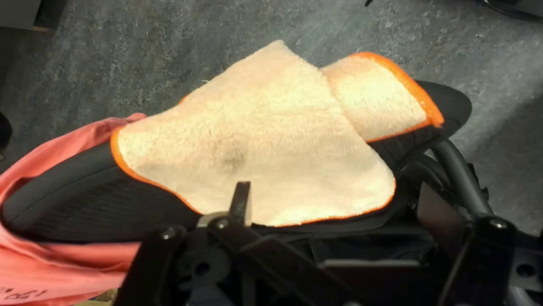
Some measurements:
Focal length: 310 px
### Can you measure the point at [24, 142] to the point at [106, 20]? [meters]
0.865 m

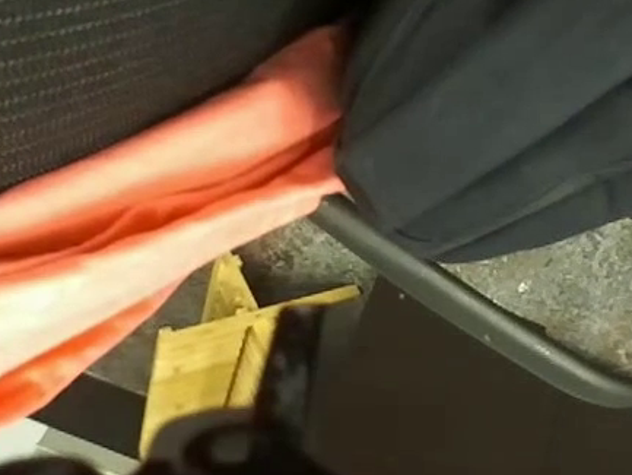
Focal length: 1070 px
### Can you measure the point at [345, 364] to the point at [498, 158]? [meters]
1.419 m

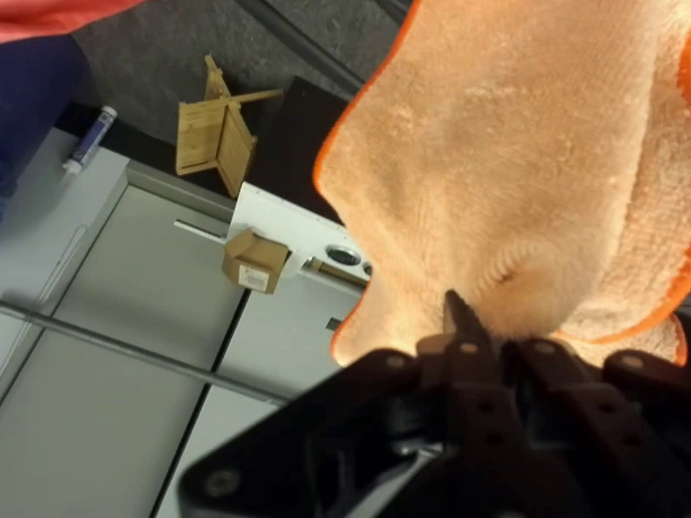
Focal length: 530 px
### Can you measure the point at [283, 233] to the point at [143, 250]? [meters]
0.973 m

